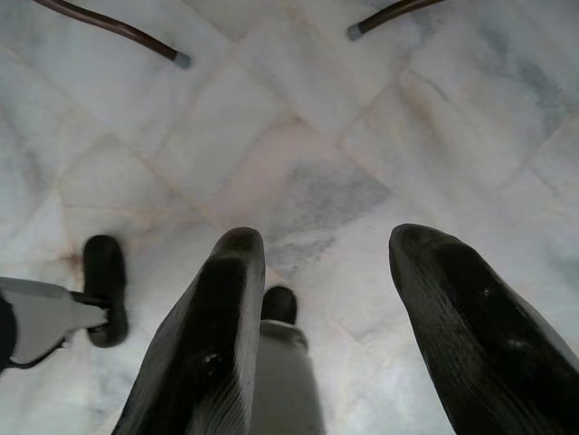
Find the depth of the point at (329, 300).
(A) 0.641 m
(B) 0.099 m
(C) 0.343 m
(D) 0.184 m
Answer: (A)
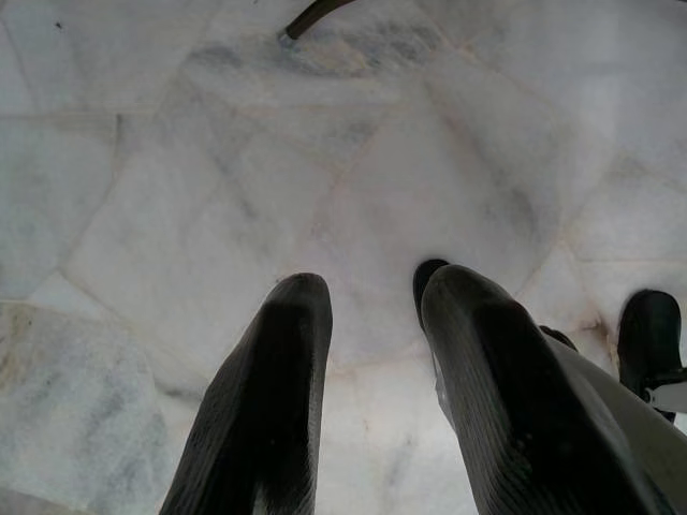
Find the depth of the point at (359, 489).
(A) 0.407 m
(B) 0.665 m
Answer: (B)
